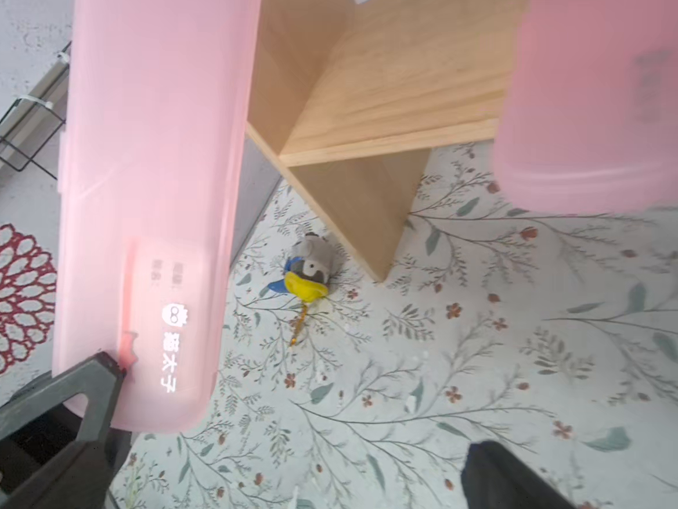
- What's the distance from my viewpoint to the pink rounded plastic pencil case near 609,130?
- Looks like 15.2 cm.
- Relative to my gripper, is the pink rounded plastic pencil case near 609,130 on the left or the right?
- Right, that's it.
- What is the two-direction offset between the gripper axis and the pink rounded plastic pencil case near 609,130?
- Move the gripper 12.6 cm right and 5.7 cm up.
